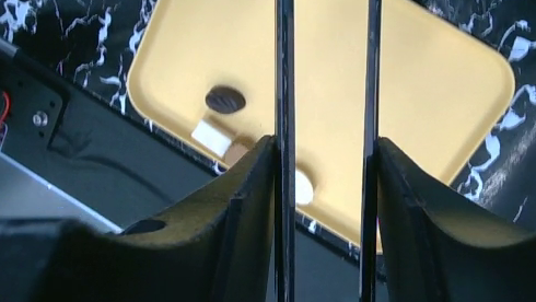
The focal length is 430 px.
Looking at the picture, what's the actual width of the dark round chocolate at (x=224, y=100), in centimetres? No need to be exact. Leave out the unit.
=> 3
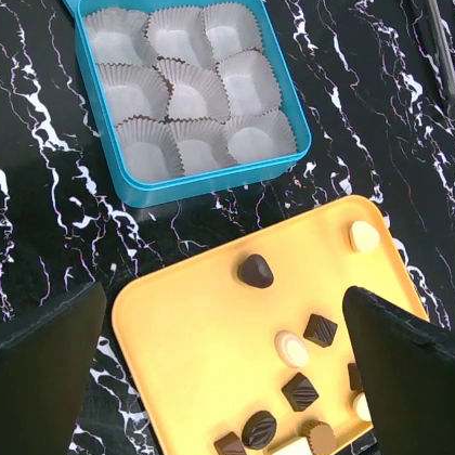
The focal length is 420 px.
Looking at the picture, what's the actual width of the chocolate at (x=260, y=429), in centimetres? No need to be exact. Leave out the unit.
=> 3
